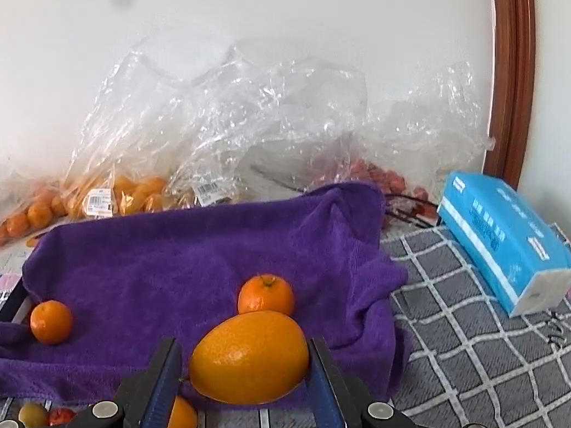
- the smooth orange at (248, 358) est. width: 4.0 centimetres
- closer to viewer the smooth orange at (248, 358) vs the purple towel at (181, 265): the smooth orange
